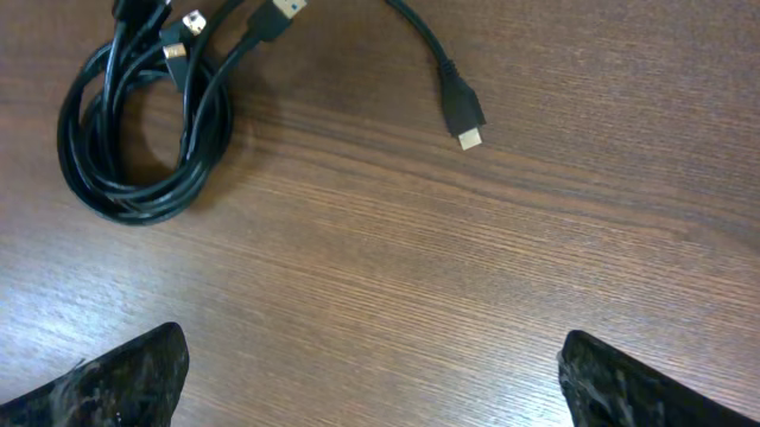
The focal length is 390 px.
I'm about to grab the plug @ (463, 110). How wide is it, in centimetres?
2.0 centimetres
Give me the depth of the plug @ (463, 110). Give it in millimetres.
220 millimetres
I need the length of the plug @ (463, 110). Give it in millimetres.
52 millimetres
